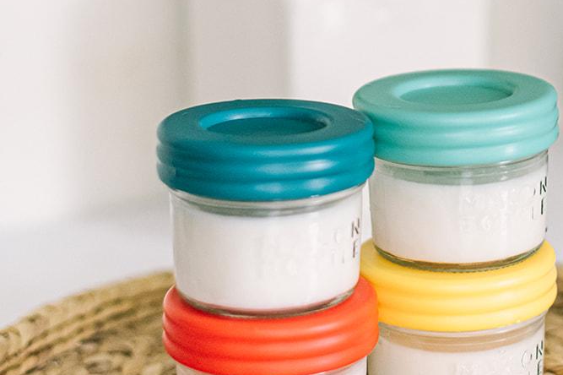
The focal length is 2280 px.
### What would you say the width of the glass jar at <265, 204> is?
That'd be about 6.3cm.

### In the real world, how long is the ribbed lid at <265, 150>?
It comes to about 6.4cm.

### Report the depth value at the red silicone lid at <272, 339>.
68.4cm.

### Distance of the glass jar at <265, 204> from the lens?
Approximately 67.7cm.

